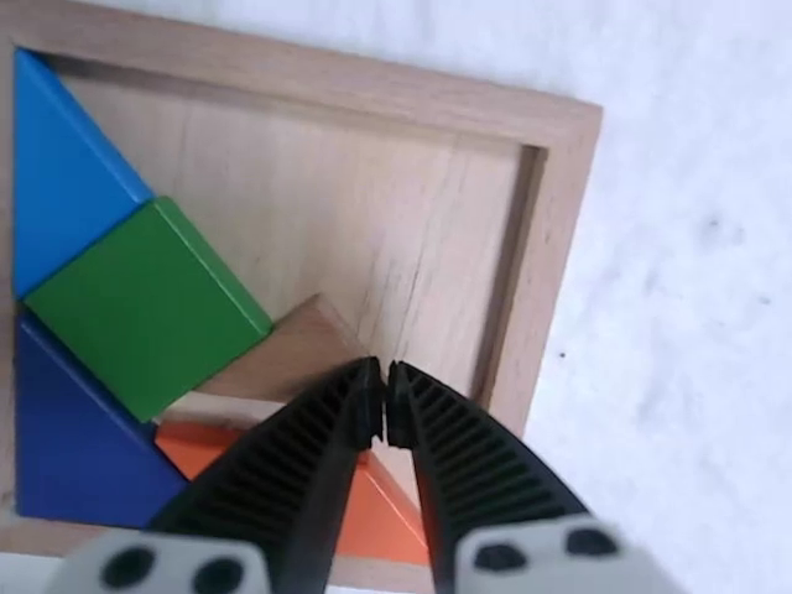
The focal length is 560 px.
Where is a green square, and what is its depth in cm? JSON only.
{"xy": [146, 308], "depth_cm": 11.2}
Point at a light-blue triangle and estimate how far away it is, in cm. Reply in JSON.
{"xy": [76, 186], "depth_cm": 10.5}
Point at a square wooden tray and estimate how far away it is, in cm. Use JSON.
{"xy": [411, 194], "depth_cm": 11.8}
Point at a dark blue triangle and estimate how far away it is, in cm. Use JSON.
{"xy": [92, 467], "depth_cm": 12.2}
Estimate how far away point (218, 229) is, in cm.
11.7
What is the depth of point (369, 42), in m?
0.111
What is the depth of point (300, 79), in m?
0.106
